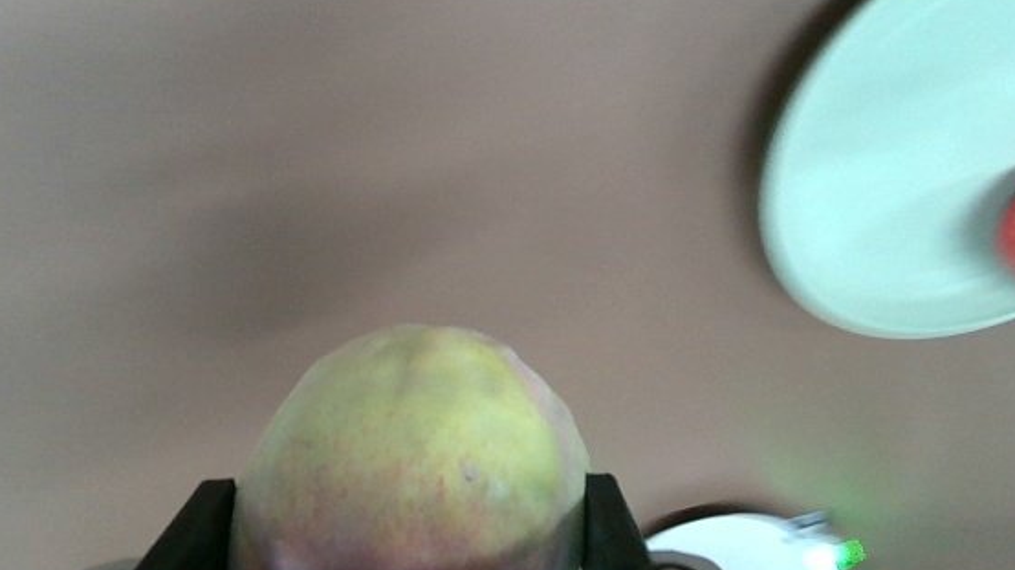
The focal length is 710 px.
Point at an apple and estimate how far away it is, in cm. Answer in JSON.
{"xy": [411, 495], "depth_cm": 12.7}
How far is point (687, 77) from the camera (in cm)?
33.1
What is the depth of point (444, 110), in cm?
33.4
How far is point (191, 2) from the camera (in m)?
0.30
